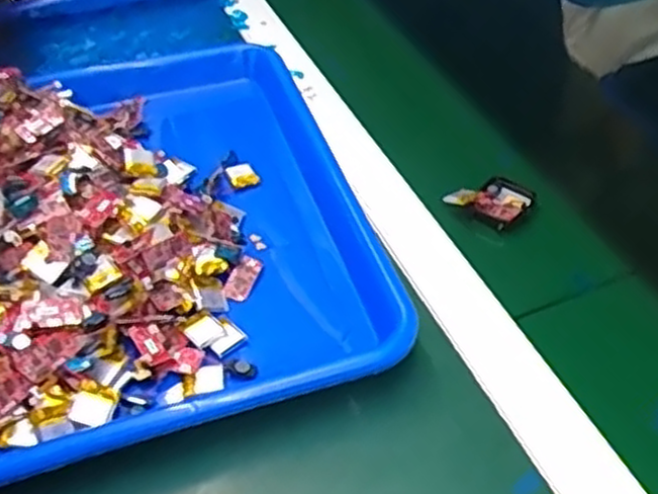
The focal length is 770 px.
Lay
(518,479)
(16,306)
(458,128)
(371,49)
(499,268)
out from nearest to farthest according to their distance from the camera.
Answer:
(518,479) < (16,306) < (499,268) < (371,49) < (458,128)

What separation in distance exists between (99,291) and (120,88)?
0.711 ft

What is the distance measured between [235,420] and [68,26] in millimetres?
452

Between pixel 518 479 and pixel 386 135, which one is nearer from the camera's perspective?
pixel 518 479

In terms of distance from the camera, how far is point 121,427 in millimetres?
375

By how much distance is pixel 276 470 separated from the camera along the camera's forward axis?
0.39 meters

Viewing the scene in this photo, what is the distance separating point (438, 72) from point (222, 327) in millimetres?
1120

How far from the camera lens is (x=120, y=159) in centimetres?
50.9

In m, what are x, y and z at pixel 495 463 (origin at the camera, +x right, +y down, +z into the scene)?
(0.083, 0.108, 0.382)

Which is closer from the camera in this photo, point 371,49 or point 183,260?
point 183,260

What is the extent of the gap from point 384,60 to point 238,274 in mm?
1021

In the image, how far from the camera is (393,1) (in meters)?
1.35

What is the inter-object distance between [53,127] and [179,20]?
245 mm

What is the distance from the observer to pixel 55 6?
2.267 ft

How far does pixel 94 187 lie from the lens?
48.5 centimetres

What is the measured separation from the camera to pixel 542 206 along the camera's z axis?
0.52 metres

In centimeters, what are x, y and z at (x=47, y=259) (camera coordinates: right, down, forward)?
(-15.6, 0.7, 44.9)

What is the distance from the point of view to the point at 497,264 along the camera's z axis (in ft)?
1.62

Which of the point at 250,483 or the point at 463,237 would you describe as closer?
the point at 250,483

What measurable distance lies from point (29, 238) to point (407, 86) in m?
1.08

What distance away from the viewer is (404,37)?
138.0 centimetres

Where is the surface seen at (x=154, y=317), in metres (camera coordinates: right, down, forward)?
(-0.094, 0.038, 0.435)

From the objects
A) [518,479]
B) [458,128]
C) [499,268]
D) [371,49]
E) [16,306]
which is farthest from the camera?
[458,128]
